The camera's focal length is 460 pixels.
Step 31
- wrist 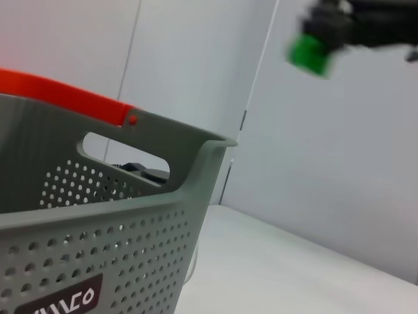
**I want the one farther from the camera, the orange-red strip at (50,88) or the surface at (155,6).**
the surface at (155,6)

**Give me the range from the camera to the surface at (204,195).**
13.7 in

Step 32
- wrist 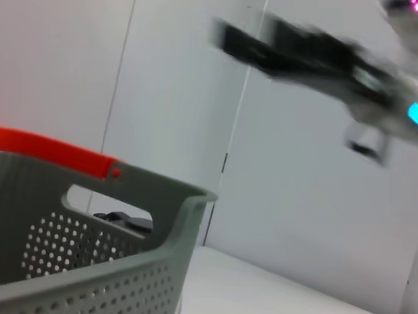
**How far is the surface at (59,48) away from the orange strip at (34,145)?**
4.9 in

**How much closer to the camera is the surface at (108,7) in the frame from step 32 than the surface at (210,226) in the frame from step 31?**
8.9 in

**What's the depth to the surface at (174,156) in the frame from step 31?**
16.1 in

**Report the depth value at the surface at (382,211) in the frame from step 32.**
33.6 in

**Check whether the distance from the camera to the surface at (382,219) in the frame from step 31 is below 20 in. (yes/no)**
no

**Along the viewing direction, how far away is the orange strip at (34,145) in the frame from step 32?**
18.9 in

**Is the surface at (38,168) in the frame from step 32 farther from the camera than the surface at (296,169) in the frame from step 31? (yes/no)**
no

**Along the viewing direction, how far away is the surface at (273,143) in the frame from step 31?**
36.7 in

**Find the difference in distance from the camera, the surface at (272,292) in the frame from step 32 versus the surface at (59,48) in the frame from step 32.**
10.4 in

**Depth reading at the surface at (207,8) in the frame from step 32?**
30.6 in

